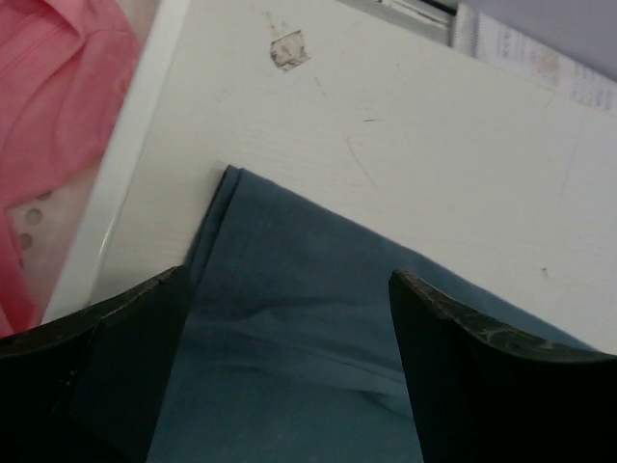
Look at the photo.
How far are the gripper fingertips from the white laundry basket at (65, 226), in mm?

116mm

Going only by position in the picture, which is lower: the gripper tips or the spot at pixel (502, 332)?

the spot at pixel (502, 332)

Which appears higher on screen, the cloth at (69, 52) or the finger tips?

the cloth at (69, 52)

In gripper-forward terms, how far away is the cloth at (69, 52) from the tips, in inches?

3.8in

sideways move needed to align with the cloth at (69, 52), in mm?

left: 105mm

